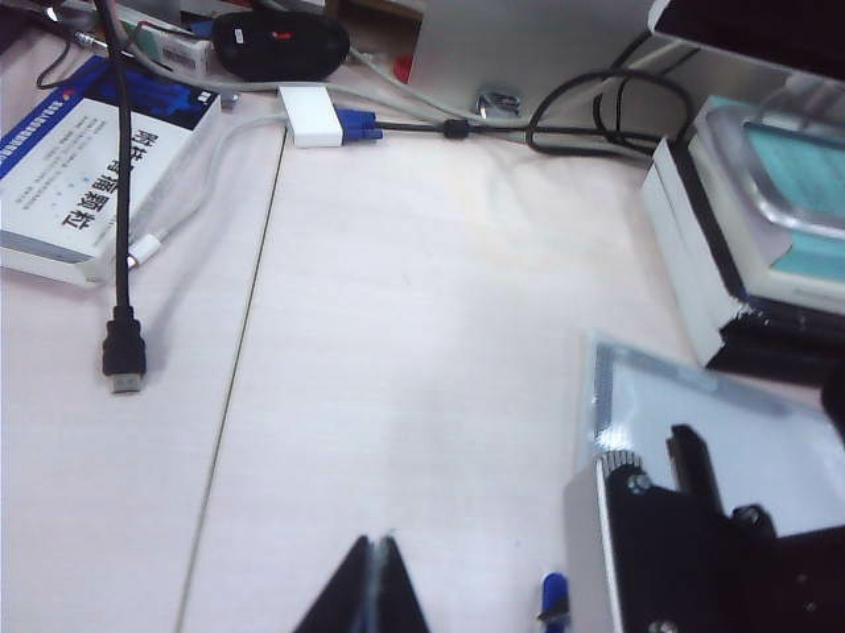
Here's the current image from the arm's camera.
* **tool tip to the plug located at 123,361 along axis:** 19.3 centimeters
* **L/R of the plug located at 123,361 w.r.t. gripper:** Left
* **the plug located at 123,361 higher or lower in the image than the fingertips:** Higher
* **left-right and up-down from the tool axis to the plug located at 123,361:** Left: 15.2 centimeters, down: 9.0 centimeters
